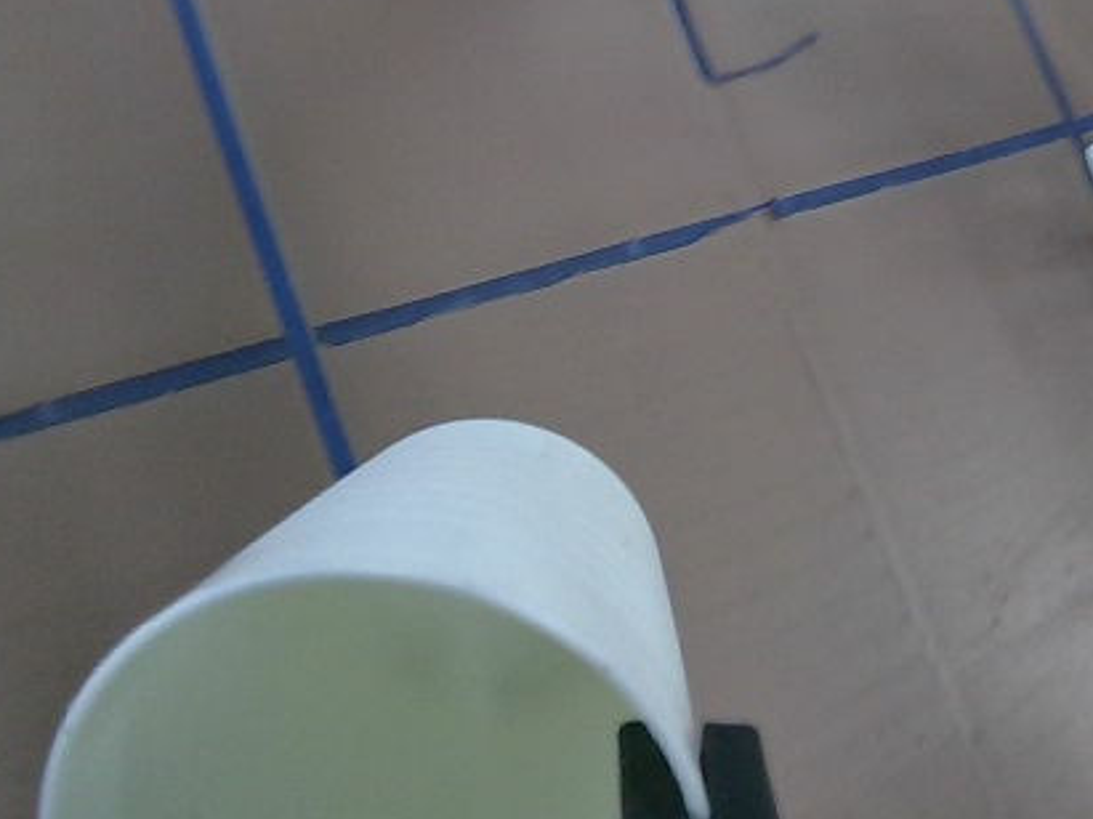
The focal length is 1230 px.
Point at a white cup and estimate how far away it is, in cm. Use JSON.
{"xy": [370, 721], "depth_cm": 20.5}
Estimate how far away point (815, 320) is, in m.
0.621
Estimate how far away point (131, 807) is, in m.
0.164
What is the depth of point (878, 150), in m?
0.676
